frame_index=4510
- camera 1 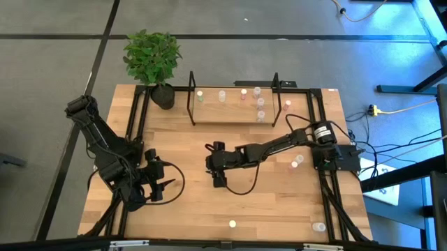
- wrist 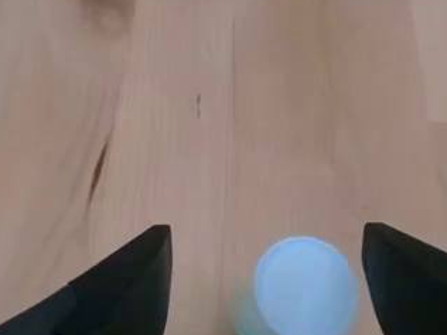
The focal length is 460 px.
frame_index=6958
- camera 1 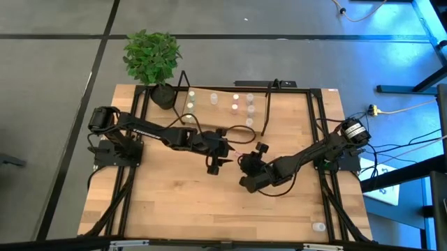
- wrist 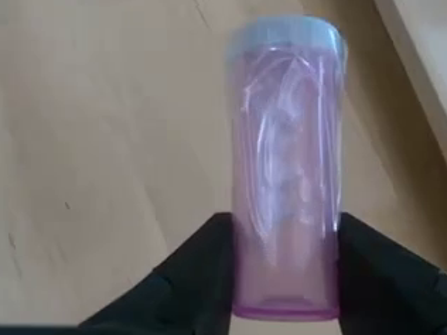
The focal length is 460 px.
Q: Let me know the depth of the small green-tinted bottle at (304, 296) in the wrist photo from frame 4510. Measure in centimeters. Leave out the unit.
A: 11.3
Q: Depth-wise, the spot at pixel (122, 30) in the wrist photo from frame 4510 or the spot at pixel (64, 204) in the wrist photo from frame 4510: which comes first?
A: spot at pixel (64, 204) in the wrist photo from frame 4510
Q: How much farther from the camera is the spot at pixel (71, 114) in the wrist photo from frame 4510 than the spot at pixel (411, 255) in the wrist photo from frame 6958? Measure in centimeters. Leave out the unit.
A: 11.3
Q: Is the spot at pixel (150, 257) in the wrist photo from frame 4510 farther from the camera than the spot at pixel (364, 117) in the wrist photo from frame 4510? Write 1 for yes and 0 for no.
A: 0
